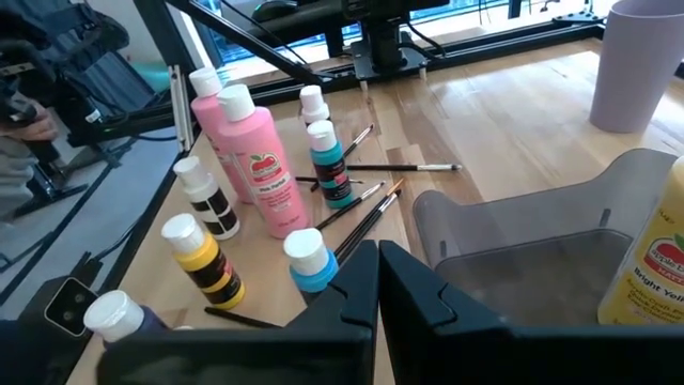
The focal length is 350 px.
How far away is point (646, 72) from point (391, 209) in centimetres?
29.8

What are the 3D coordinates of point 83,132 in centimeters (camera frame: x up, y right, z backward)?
(12.1, -52.1, -67.2)

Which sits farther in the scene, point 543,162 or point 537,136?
point 537,136

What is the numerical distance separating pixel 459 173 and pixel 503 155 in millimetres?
61

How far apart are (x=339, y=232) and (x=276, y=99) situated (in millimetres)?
380

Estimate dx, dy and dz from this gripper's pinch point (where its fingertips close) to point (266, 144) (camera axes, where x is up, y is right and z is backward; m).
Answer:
(0.062, -0.085, -0.201)

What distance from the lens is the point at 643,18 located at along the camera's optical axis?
326 millimetres

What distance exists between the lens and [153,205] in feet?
1.573

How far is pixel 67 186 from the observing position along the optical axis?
7.767 ft

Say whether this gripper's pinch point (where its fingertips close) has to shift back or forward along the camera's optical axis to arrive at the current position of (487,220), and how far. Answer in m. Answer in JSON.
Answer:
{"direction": "forward", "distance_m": 0.189}

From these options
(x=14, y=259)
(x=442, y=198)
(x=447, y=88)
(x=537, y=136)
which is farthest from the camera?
(x=14, y=259)

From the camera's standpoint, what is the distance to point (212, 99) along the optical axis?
0.357 metres

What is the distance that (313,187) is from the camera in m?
0.436

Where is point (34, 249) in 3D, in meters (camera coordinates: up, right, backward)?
(-0.307, -1.730, -1.880)

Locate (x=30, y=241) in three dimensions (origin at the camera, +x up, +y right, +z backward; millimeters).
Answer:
(-270, -1821, -1952)

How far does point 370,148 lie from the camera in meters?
0.484

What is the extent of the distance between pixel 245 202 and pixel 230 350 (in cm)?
42.6

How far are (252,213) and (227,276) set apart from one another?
0.128m

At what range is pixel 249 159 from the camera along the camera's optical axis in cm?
31.1

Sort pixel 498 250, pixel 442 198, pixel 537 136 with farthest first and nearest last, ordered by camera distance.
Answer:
1. pixel 537 136
2. pixel 498 250
3. pixel 442 198

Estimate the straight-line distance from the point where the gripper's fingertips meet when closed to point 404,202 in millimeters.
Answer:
284

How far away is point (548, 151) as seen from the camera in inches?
16.00

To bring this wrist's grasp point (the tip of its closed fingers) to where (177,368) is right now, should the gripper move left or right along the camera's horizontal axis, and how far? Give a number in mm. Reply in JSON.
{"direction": "left", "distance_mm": 28}

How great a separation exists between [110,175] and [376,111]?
247.3cm

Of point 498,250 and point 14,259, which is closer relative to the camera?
point 498,250

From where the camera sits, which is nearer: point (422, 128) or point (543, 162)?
point (543, 162)

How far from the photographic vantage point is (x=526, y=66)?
1.892 feet
